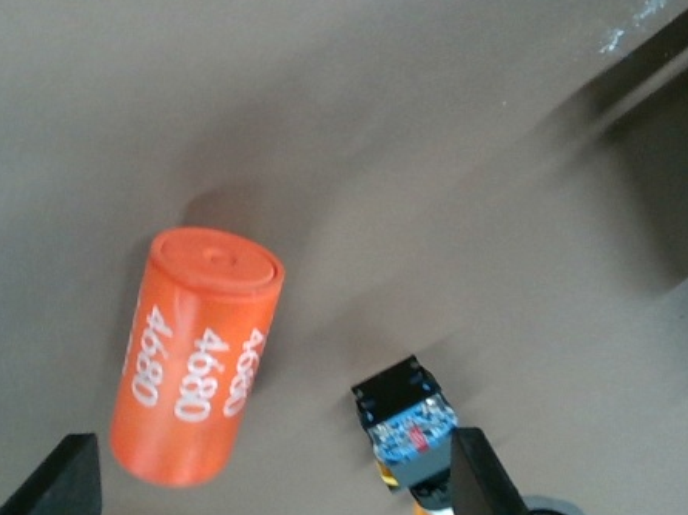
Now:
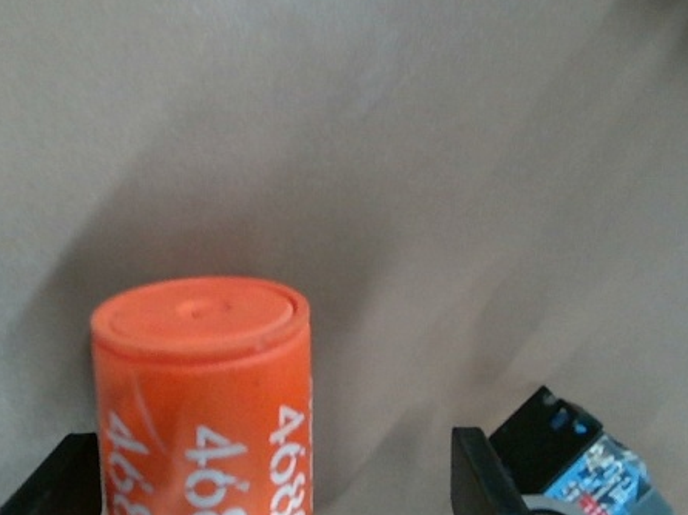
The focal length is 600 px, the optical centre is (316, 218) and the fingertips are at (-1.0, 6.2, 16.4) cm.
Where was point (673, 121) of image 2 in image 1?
[550, 211]
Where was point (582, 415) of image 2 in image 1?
[430, 379]
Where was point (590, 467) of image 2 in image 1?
[423, 411]
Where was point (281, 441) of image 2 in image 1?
[248, 348]
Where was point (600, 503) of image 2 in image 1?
[423, 433]
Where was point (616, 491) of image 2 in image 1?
[435, 429]
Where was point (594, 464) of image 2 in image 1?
[427, 410]
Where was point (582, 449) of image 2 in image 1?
[422, 399]
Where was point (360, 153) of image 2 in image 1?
[341, 179]
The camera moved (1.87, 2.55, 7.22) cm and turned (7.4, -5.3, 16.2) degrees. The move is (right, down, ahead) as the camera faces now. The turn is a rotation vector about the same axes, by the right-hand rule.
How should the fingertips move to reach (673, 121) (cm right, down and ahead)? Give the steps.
Same point in image 1: (550, 211)
Lens distortion: small
Without the rotation = (550, 211) rotated by (-7.4, 5.3, -16.2) degrees = (615, 213)
Disparity in y = 213 - 121 = 92 px
Pixels from centre = 213 - 218 = -5 px
Depth = (focal length * move down - pixels from centre * move ahead) / disparity = (600 * 2.55 - (-5) * 7.22) / 92 = (1530 - (-36.1)) / 92 = 1566.1 / 92 = 17.0 cm
Right of the camera = (x - centre x) * depth / focal length = (673 - 316) * 17.0 / 600 = 10.1 cm
Down from the camera = (y - centre y) * depth / focal length = (121 - 218) * 17.0 / 600 = -2.7 cm
From the fingertips = (right, down, depth) - fingertips = (10.1, -2.7, 17.0) - (-1.0, 6.2, 16.4) = (11.1, -8.9, 0.6) cm
Between the fingers? no
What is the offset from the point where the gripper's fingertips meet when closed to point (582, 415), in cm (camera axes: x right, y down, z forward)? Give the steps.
Same point in image 1: (430, 379)
Lens distortion: small
Without the rotation = (430, 379) rotated by (-7.4, 5.3, -16.2) degrees = (549, 420)
Disparity in x = 549 - 582 = -33 px
Pixels from centre = 549 - 316 = 233 px
Depth = (focal length * move right - pixels from centre * move ahead) / disparity = (600 * 1.87 - 233 * 7.22) / (-33) = (1122 - 1682.26) / (-33) = -560.26 / (-33) = 17.0 cm
Right of the camera = (x - centre x) * depth / focal length = (582 - 316) * 17.0 / 600 = 7.5 cm
Down from the camera = (y - centre y) * depth / focal length = (415 - 218) * 17.0 / 600 = 5.6 cm
From the fingertips = (right, down, depth) - fingertips = (7.5, 5.6, 17.0) - (-1.0, 6.2, 16.4) = (8.5, -0.6, 0.6) cm
Between the fingers? no
